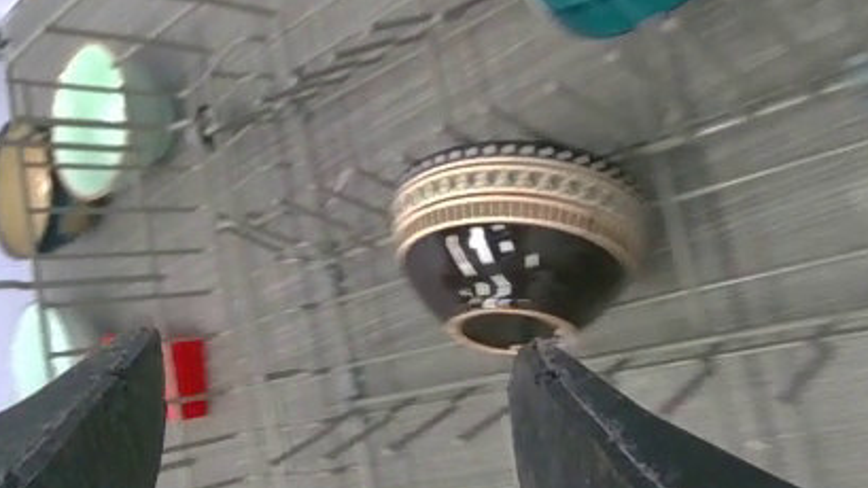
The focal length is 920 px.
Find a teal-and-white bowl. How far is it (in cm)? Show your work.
Position in the image: (105, 92)
Edges: (55, 169), (149, 74)
Apparent size = sqrt((149 - 55)^2 + (169 - 74)^2) = 134 px
True size: about 10.8 cm
Depth = focal length * true size / apparent size = 920 * 10.8 / 134 = 74.1 cm
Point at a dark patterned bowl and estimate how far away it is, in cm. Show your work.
Position in the image: (518, 211)
Edges: (404, 275), (642, 198)
Apparent size = sqrt((642 - 404)^2 + (275 - 198)^2) = 250 px
True size: about 10.2 cm
Depth = focal length * true size / apparent size = 920 * 10.2 / 250 = 37.5 cm
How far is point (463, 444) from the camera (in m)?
0.518
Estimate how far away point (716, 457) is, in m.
0.094
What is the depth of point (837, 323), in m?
0.374
